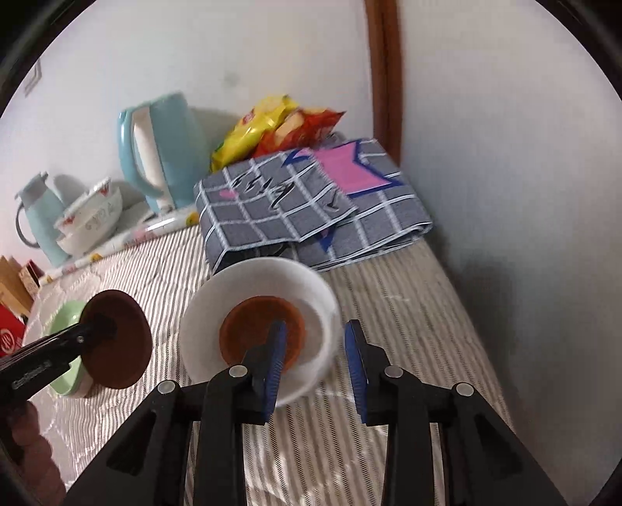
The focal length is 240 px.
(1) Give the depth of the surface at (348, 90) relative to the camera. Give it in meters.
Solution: From the viewpoint of this photo, the surface at (348, 90) is 0.405 meters away.
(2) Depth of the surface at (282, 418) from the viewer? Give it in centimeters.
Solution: The surface at (282, 418) has a depth from the camera of 16.4 centimeters.
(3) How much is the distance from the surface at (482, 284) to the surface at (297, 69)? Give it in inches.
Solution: The segment joining the surface at (482, 284) and the surface at (297, 69) has a length of 20.3 inches.
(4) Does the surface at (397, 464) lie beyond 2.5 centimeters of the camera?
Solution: Yes
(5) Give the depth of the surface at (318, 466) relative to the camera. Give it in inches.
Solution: The surface at (318, 466) is at a depth of 5.3 inches.
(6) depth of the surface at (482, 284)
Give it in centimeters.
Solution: The estimated depth of the surface at (482, 284) from the camera is 31.8 centimeters.
